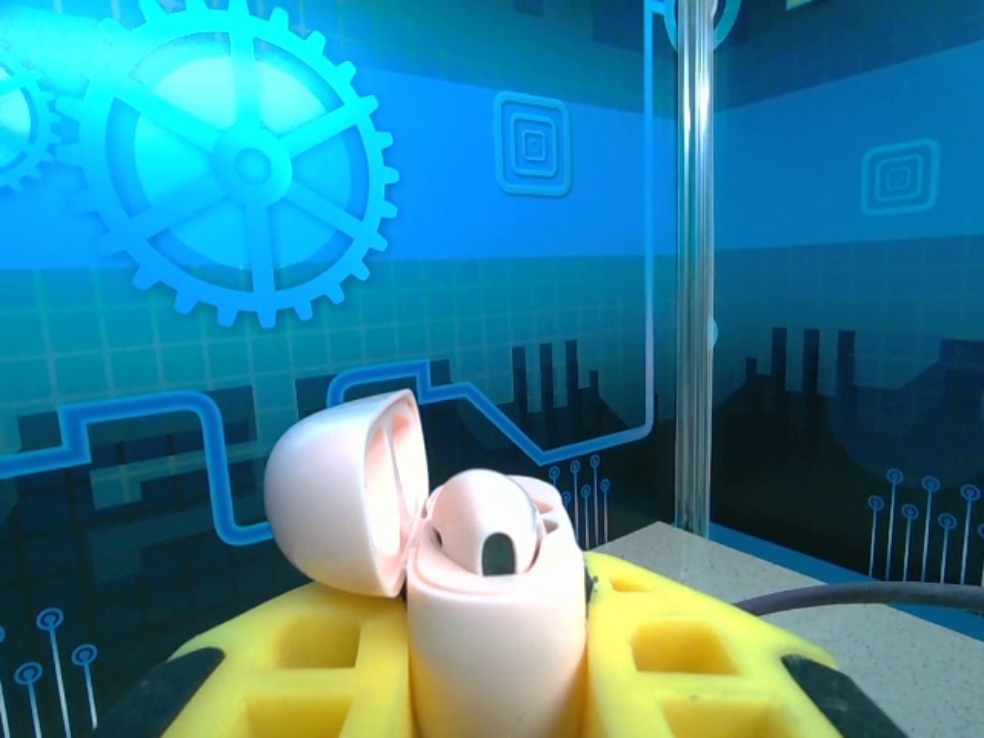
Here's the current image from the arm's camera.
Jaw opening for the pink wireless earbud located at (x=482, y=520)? around 0.5 inches
